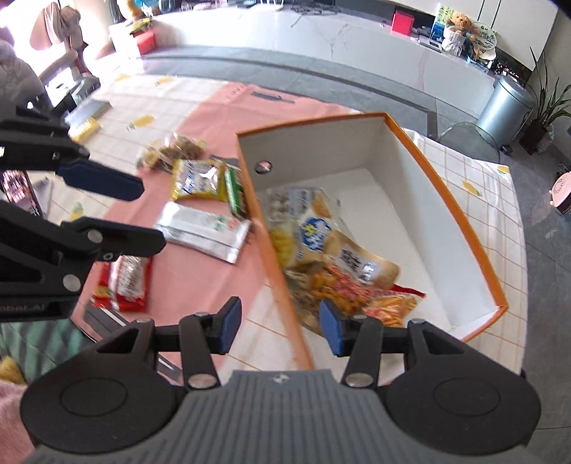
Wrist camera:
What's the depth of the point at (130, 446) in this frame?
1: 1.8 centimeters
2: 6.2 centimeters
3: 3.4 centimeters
3
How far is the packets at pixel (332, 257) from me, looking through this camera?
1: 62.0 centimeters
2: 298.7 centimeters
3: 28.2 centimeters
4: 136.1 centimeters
3
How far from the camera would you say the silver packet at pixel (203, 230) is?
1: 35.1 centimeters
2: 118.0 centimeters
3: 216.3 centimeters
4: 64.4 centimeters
1
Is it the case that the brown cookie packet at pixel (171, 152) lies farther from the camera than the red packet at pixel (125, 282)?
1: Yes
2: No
1
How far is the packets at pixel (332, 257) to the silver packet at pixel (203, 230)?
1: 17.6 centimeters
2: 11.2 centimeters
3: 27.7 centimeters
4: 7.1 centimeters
1
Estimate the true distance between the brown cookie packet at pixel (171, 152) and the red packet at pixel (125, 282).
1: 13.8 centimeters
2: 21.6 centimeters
2
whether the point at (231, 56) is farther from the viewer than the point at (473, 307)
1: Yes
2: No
1
